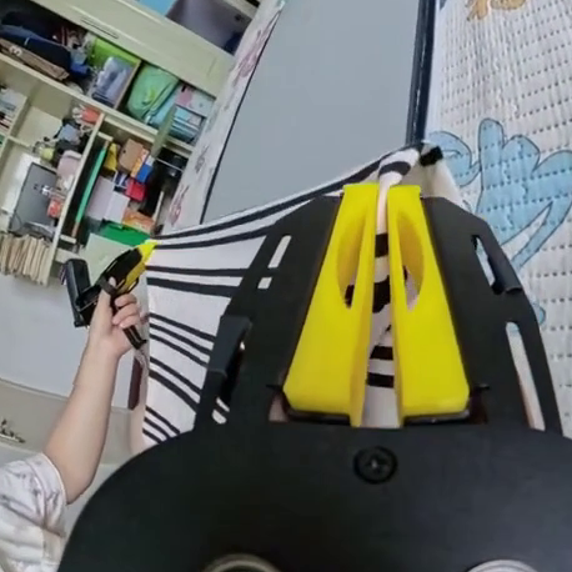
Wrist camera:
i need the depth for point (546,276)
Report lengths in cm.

16.1 cm.

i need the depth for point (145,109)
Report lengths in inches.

96.1 in.

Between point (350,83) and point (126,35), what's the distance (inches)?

108.2 in.

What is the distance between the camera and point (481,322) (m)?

0.068 m.

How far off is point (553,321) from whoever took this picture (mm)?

153 mm.

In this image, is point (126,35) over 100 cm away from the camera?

Yes.

